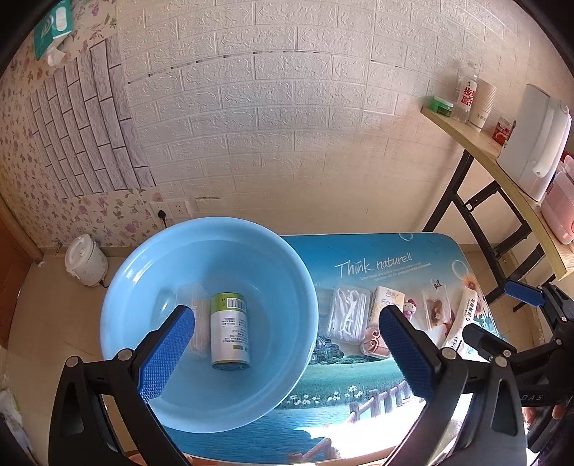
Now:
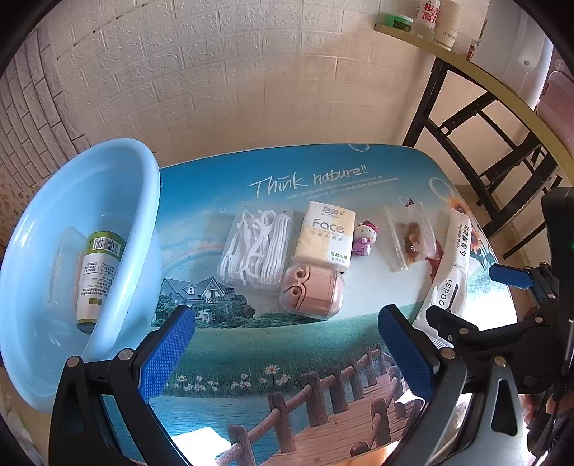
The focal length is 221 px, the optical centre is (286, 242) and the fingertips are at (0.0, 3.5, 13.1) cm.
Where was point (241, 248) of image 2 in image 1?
[338, 315]
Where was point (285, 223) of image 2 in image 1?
[364, 300]
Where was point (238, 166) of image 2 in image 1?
[324, 249]
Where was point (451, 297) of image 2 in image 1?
[456, 348]
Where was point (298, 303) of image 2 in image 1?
[373, 350]
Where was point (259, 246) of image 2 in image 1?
[350, 315]
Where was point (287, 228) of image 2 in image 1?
[366, 304]
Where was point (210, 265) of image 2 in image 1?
[320, 325]
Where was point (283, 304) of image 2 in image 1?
[364, 350]
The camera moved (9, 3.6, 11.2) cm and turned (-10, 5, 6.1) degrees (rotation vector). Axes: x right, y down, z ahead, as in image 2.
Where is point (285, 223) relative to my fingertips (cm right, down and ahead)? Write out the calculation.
Same point in image 1: (364, 300)
Lens distortion: too large to triangulate
Depth: about 19.6 cm
Right of the camera = (x - centre x) * depth / focal length = (285 - 286) * 19.6 / 221 = -0.1 cm
Down from the camera = (y - centre y) * depth / focal length = (223 - 242) * 19.6 / 221 = -1.7 cm
From the fingertips = (right, down, depth) - fingertips = (-0.1, -1.7, 19.6) - (0.0, 3.5, 13.1) = (-0.1, -5.2, 6.5) cm
Between the fingers? no
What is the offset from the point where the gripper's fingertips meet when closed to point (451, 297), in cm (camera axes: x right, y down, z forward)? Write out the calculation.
Same point in image 1: (456, 348)
Lens distortion: too large to triangulate
Depth: about 16.3 cm
Right of the camera: about 15.7 cm
Down from the camera: about 5.2 cm
From the fingertips = (right, down, depth) - fingertips = (15.7, 5.2, 16.3) - (0.0, 3.5, 13.1) = (15.7, 1.7, 3.2) cm
Between the fingers? no
